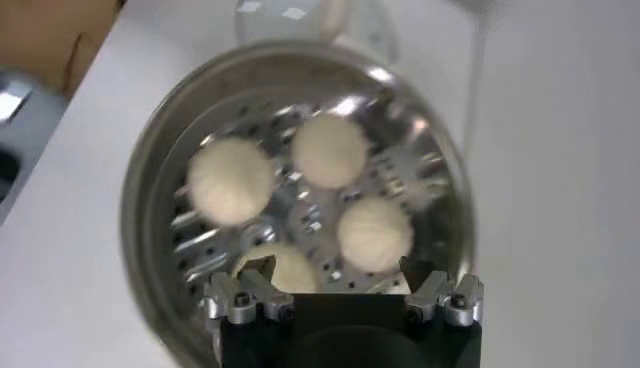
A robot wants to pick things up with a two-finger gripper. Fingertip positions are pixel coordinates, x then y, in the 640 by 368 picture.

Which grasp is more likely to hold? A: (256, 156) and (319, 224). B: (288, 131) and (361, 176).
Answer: B

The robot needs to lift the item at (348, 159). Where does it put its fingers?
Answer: [[296, 122], [356, 186]]

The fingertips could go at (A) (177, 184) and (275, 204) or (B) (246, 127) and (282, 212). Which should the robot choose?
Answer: A

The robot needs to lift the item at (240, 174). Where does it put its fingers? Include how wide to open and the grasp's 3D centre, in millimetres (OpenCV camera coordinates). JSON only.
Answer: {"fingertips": [[186, 161], [274, 200]], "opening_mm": 85, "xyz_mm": [-83, -3, 297]}

